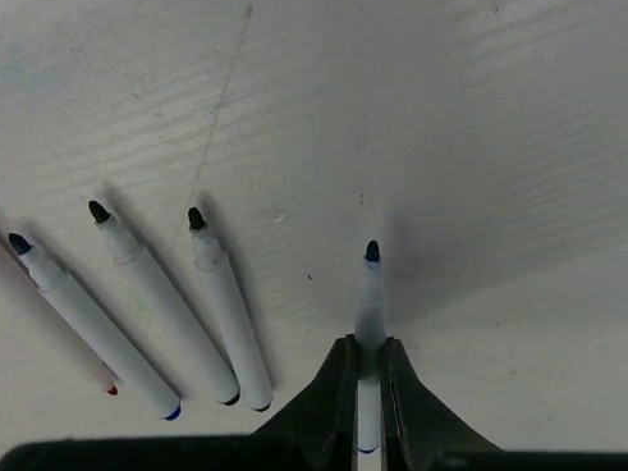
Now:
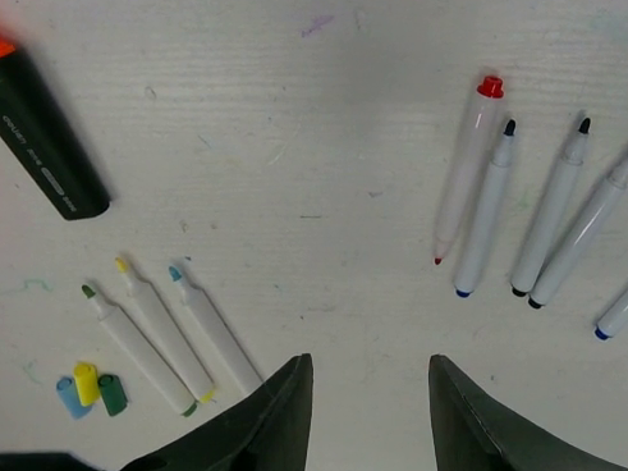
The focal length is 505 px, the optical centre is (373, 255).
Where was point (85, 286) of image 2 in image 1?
out of view
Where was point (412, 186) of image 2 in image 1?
[9, 326]
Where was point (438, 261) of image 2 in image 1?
[113, 391]
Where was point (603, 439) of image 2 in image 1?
out of view
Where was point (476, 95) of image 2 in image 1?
out of view
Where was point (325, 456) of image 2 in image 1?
out of view
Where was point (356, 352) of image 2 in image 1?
out of view
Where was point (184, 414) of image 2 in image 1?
out of view
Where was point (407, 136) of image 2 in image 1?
out of view
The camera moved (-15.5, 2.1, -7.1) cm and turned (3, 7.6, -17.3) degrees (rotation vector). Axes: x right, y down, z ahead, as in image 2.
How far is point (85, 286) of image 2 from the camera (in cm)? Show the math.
Match in image 1: out of view, so can't triangulate
Depth ≈ 26.5 cm
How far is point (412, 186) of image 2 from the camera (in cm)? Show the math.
Match in image 1: (9, 326)
Lens distortion: small
With the camera's turn undone = (9, 326) rotated by (-3, -7.6, 17.3) degrees = (-115, 226)
Parallax in x = -115 − 412 = -527 px
Pixels from centre = -115 − 373 = -488 px
Depth = (focal length × move right − pixels from centre × move ahead) / parallax = (505 × (-15.5) − (-488) × (-7.1)) / (-527) = (-7827.5 − 3464.8) / (-527) = -11292.3 / (-527) = 21.4 cm
